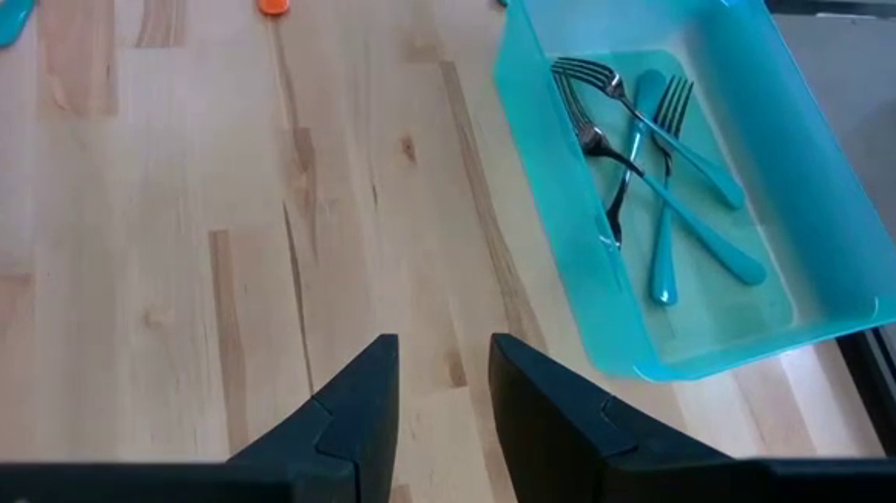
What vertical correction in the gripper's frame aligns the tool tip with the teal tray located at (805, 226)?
down by 3.2 cm
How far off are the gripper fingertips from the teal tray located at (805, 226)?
35.5 cm
